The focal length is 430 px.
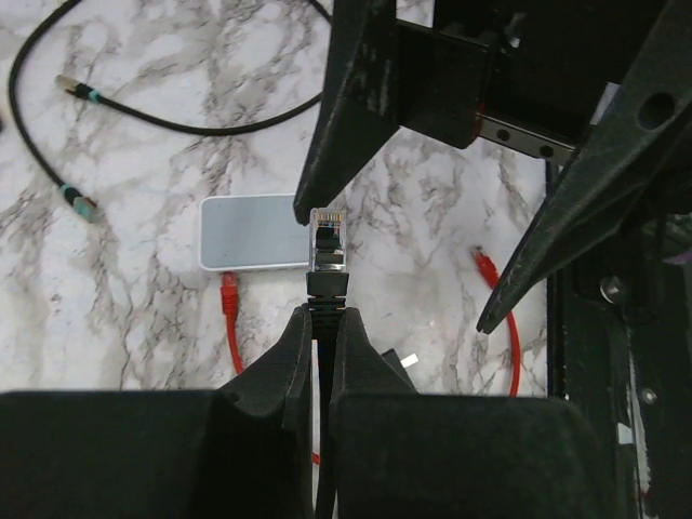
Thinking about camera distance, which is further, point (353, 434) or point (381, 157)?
point (381, 157)

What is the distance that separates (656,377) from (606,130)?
355 mm

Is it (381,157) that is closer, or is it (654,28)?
(654,28)

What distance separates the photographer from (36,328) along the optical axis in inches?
13.01

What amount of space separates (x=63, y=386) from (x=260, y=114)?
0.980 ft

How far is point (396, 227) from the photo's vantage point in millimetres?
404

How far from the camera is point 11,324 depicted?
32.9cm

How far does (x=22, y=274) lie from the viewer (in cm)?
34.4

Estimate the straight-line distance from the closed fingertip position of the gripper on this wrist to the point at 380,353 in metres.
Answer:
0.219

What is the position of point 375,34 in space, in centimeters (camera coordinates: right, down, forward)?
(1.0, -8.8, 16.0)

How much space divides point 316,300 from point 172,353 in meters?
0.245

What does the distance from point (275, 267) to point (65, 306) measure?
0.171 metres

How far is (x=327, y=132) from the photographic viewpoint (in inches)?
6.52

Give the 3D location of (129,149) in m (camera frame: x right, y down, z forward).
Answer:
(-0.209, -0.109, 0.398)

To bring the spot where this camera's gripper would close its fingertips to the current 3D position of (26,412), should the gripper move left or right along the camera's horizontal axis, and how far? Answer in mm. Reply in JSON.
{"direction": "left", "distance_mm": 19}

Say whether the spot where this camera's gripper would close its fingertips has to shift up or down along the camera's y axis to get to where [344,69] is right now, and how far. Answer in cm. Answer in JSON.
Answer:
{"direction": "up", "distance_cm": 9.3}

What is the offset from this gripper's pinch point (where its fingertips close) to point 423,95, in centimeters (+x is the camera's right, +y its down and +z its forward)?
(4.0, -9.6, 4.3)

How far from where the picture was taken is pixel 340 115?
0.164 meters

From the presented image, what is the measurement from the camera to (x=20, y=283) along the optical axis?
1.119ft

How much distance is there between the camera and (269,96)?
0.441 m

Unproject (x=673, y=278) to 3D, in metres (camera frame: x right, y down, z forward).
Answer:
(0.323, 0.014, 0.418)

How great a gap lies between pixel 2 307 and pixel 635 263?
1.837ft

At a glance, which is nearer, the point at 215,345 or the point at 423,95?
the point at 423,95

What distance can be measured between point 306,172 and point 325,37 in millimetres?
384

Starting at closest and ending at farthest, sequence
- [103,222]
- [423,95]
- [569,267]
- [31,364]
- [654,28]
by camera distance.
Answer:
[654,28]
[423,95]
[31,364]
[103,222]
[569,267]

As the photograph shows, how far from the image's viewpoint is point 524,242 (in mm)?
135

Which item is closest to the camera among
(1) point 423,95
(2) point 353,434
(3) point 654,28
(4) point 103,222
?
(2) point 353,434
